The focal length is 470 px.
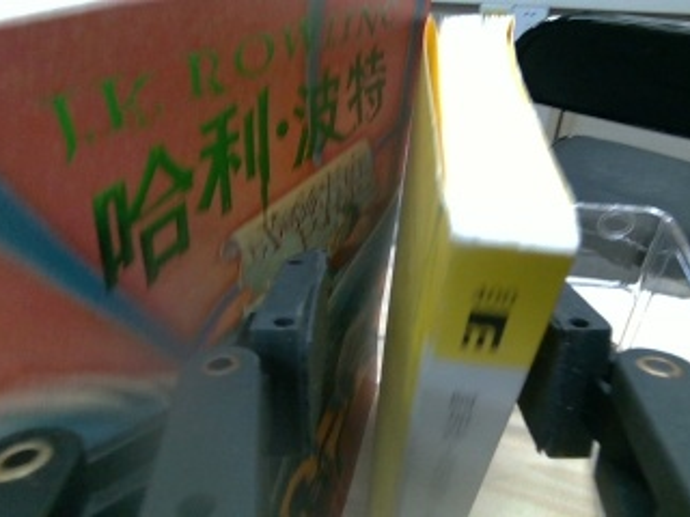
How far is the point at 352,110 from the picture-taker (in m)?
0.146

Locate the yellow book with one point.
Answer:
[484, 216]

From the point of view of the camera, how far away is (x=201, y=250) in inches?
4.00

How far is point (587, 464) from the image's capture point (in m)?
0.253

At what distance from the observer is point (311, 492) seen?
7.68 inches

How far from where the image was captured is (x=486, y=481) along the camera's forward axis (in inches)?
9.83

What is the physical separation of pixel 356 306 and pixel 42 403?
134 mm

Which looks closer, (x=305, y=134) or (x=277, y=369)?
(x=277, y=369)

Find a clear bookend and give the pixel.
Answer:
(669, 283)

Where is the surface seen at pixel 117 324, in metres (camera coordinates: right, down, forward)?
(-0.040, 0.012, 0.085)

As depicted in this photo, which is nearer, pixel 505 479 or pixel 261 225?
pixel 261 225

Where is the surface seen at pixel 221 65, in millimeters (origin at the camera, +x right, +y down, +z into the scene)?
(-24, -38, 92)

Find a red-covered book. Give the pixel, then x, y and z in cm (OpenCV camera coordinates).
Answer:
[130,194], at (-3.6, -1.1, 8.1)

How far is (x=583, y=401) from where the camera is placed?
0.235 ft

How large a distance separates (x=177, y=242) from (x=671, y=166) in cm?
122.2

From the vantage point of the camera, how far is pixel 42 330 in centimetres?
7.2

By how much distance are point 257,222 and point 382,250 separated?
0.099m

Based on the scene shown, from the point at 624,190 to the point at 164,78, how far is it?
3.523 feet

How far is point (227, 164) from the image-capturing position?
0.102 m
